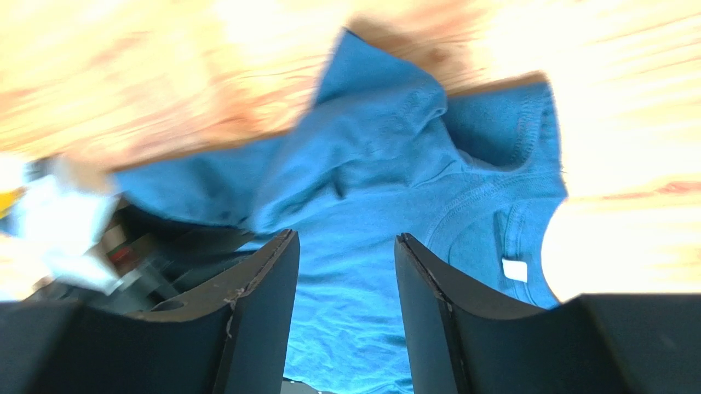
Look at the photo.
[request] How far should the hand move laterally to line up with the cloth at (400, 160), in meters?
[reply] Right: 0.039 m.
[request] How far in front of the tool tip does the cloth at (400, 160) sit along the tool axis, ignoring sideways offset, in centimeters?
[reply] 9.9 cm.
